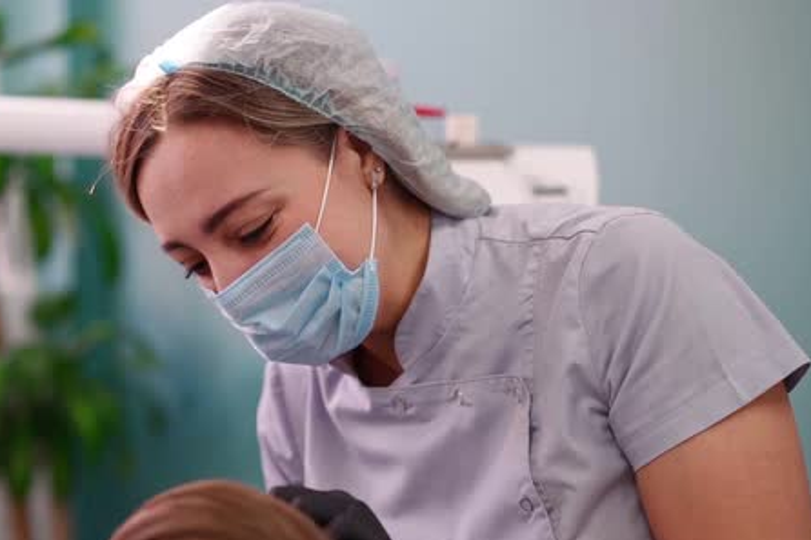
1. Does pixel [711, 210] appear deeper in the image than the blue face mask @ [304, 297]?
Yes
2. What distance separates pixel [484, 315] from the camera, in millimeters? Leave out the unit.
1244
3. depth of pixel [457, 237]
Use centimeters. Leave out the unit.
127.1
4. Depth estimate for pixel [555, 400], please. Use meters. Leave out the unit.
1.194
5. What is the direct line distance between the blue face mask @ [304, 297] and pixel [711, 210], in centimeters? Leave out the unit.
53.5
